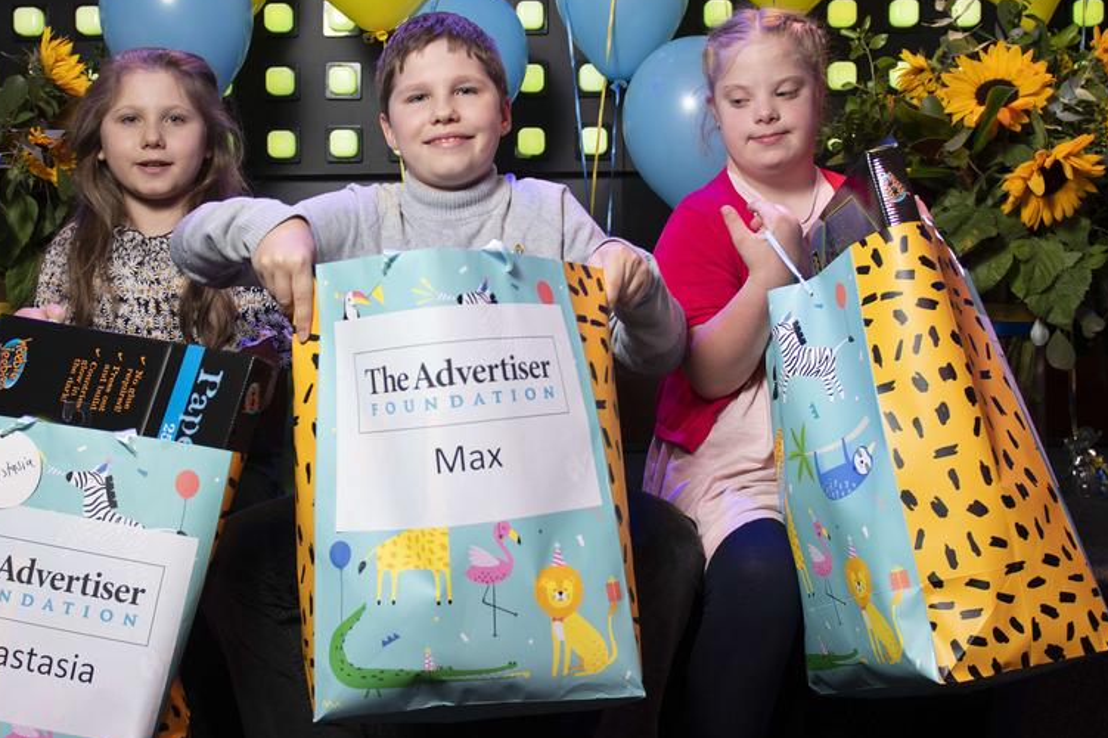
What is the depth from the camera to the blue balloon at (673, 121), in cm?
211.7
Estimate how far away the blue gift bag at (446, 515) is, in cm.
101.6
